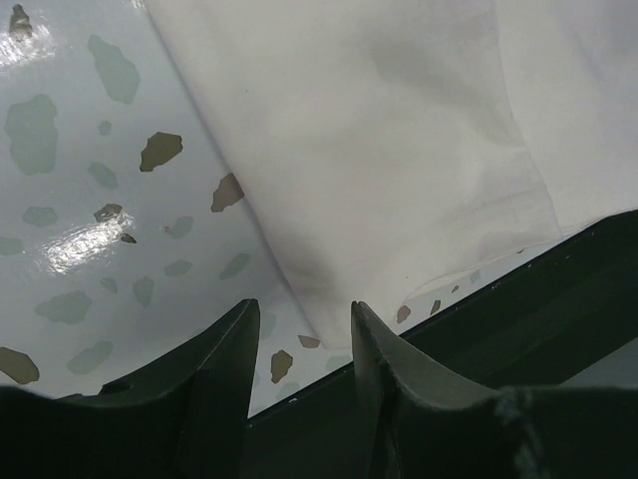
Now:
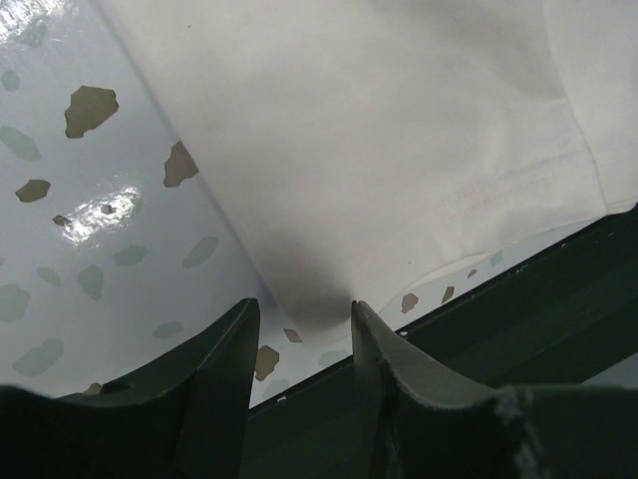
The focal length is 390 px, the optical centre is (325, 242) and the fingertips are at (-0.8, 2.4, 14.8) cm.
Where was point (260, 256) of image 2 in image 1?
[286, 271]
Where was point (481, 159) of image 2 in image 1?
[463, 193]
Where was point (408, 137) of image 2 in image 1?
[405, 174]
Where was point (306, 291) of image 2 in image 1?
[321, 302]
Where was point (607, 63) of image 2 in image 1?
[555, 122]
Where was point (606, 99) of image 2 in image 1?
[556, 149]
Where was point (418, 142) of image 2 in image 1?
[413, 178]
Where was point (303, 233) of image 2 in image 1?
[323, 251]
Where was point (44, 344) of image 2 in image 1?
[96, 345]
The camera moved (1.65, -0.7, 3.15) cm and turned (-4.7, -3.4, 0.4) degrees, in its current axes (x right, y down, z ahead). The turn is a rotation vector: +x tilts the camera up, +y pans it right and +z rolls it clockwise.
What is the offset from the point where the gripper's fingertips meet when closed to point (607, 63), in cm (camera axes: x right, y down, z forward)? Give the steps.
Same point in image 1: (555, 122)
Lens distortion: small
Without the rotation = (555, 122) rotated by (4.7, 3.4, -0.4) degrees = (594, 79)
Disparity in y = 79 - 63 = 16 px
Pixels from centre = 79 - 242 = -163 px
Depth = (focal length × move down - pixels from centre × move ahead) / disparity = (390 × (-0.7) - (-163) × 3.15) / 16 = (-273 - (-513.45)) / 16 = 240.45 / 16 = 15.0 cm
Right of the camera ≈ 11.0 cm
Down from the camera ≈ -7.0 cm
Offset = (right, down, depth) - fingertips = (11.0, -7.0, 15.0) - (-0.8, 2.4, 14.8) = (11.8, -9.4, 0.2) cm
Would closing now pinch that exact spot? no
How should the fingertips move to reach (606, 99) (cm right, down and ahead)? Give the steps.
Same point in image 1: (556, 149)
Lens distortion: small
Without the rotation = (556, 149) rotated by (4.7, 3.4, -0.4) degrees = (594, 108)
Disparity in x = 594 - 606 = -12 px
Pixels from centre = 594 - 325 = 269 px
Depth = (focal length × move right - pixels from centre × move ahead) / disparity = (390 × 1.65 - 269 × 3.15) / (-12) = (643.5 - 847.35) / (-12) = -203.85 / (-12) = 17.0 cm
Right of the camera ≈ 12.5 cm
Down from the camera ≈ -6.3 cm
Offset = (right, down, depth) - fingertips = (12.5, -6.3, 17.0) - (-0.8, 2.4, 14.8) = (13.3, -8.7, 2.2) cm
Would closing now pinch that exact spot? no
